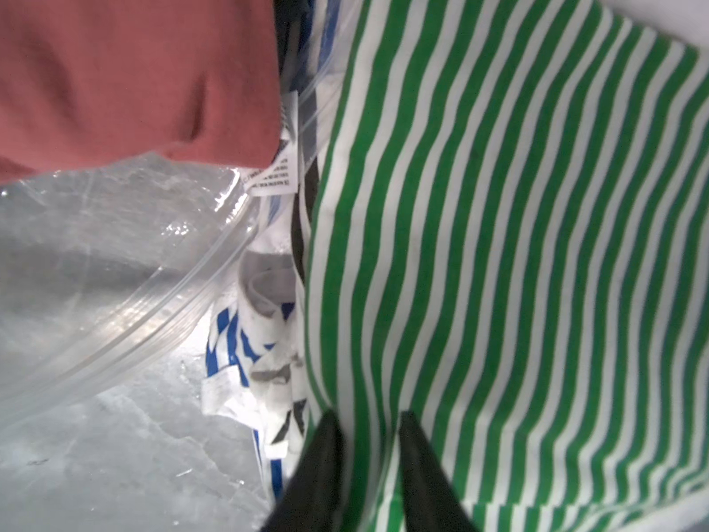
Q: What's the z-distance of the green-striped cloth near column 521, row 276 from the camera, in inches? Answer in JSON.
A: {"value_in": 5.1}
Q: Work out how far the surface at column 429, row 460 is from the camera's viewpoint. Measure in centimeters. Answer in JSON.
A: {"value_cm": 7.4}
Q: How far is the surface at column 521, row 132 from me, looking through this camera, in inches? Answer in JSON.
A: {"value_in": 4.7}
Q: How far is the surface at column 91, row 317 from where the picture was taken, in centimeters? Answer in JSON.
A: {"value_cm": 12.5}
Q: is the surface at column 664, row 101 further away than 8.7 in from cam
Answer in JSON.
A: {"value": false}
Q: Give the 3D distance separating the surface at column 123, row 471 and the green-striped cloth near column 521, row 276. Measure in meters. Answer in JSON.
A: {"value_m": 0.202}
